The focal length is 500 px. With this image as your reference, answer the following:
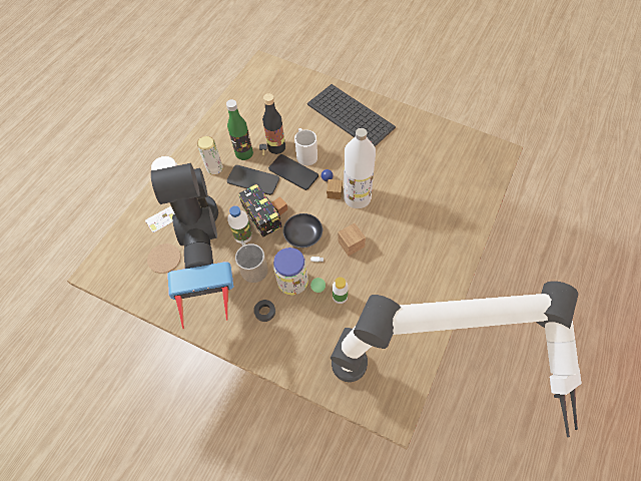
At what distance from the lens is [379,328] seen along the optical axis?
0.938 metres

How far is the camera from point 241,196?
153.1 centimetres

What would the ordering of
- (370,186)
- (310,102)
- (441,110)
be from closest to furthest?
(370,186) < (310,102) < (441,110)

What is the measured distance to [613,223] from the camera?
2416 mm

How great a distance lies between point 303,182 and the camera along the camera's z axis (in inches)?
64.12

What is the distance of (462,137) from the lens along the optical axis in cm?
171.3

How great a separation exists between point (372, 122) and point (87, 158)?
1.685m

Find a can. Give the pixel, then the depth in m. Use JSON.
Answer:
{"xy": [209, 154], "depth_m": 1.571}

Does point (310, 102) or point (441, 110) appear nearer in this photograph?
point (310, 102)

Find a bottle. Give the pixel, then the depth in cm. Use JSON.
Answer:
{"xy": [239, 224], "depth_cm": 144.8}

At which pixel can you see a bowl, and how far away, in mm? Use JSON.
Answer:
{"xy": [302, 230], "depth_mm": 1547}

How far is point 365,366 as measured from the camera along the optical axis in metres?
1.308

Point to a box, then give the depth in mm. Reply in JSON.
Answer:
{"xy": [260, 209], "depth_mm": 1507}

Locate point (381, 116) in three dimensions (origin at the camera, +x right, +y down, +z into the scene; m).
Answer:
(0.214, -0.436, 1.750)

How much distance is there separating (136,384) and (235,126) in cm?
120.5

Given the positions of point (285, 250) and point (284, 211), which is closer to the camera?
point (285, 250)

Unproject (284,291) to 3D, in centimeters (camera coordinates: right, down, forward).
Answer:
(-10.0, 14.4, 143.1)

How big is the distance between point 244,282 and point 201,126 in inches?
24.35

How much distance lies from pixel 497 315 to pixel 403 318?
19.5 cm

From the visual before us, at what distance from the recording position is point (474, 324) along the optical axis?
3.215ft

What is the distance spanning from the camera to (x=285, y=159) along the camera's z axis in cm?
167.6
